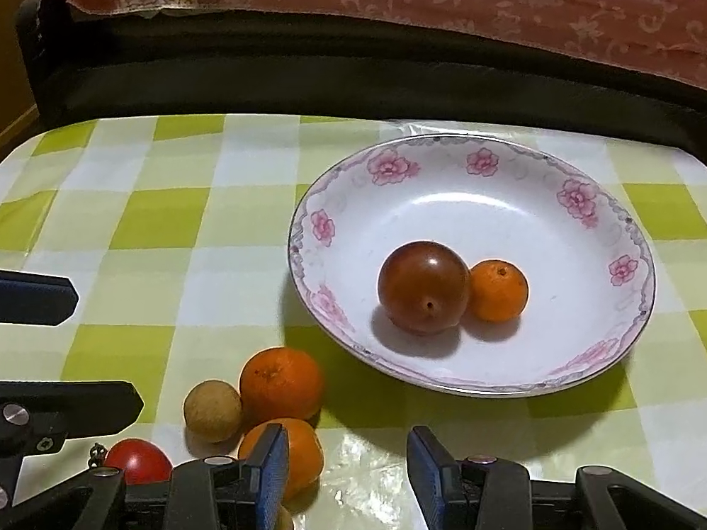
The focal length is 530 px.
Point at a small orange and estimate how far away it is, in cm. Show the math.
Pixel: (499, 291)
Edges: (497, 324), (500, 260)
Apparent size = √((500 − 497)² + (324 − 260)²) = 64 px
Real size ≈ 2.9 cm
Distance = focal length × real size ÷ apparent size = 530 × 2.9 ÷ 64 = 24.0 cm
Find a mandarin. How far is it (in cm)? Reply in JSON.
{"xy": [281, 383], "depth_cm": 20.2}
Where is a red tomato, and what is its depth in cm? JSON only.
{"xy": [138, 461], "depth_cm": 17.9}
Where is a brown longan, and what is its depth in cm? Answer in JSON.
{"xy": [212, 412], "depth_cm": 20.3}
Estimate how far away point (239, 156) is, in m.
0.337
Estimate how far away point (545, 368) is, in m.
0.216
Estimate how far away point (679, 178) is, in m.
0.318
